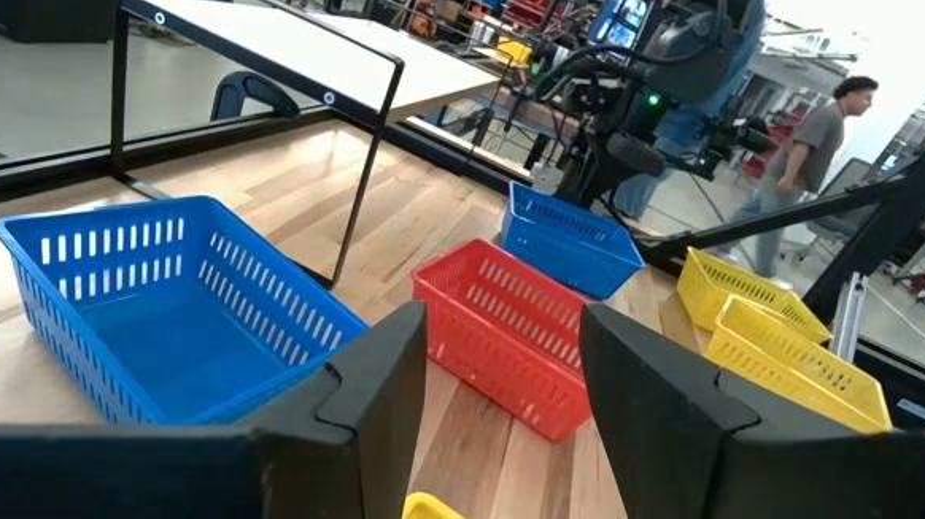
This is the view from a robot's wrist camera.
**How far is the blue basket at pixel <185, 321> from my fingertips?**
~27 cm

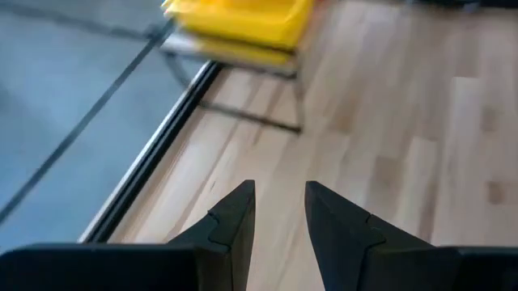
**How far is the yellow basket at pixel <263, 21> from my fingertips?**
~22 cm

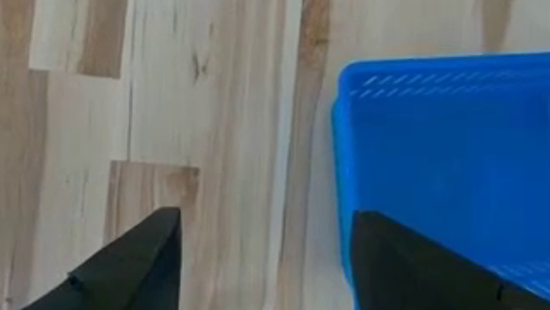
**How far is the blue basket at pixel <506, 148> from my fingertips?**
~24 cm

